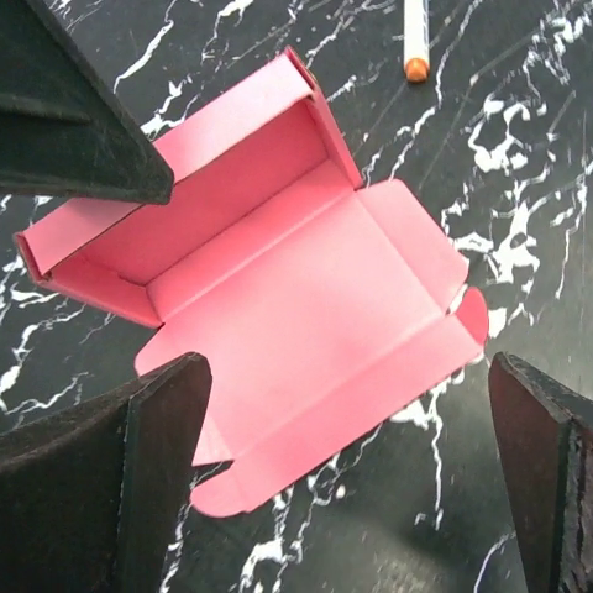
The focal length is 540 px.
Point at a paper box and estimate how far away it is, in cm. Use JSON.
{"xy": [290, 272], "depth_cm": 26.2}
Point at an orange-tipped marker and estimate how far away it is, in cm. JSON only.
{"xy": [418, 50], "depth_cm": 27.7}
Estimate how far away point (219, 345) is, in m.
0.26
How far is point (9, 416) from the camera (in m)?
0.28
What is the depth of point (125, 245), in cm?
23.1
